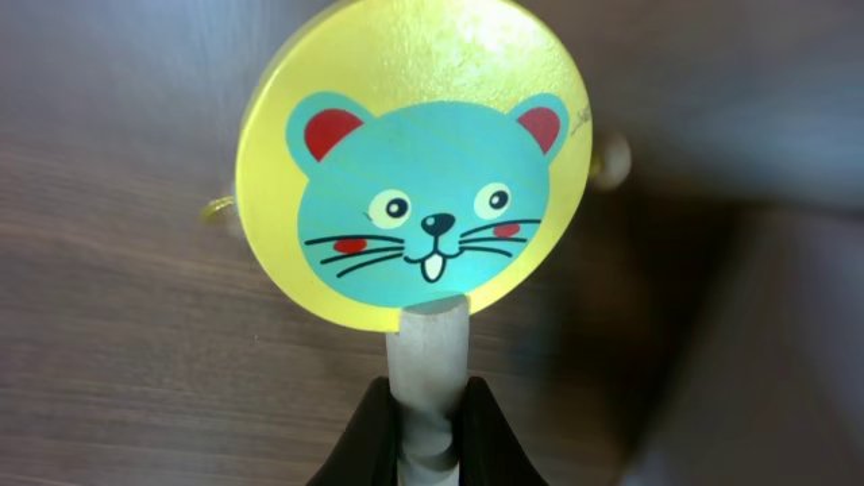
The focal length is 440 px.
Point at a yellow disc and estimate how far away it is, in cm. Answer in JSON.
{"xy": [420, 162], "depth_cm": 5.8}
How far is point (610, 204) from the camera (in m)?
0.15
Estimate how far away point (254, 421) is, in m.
0.19
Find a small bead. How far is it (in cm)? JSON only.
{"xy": [614, 162], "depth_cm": 14.8}
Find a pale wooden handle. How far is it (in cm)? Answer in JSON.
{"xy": [429, 343], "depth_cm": 7.3}
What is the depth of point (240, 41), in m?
0.13
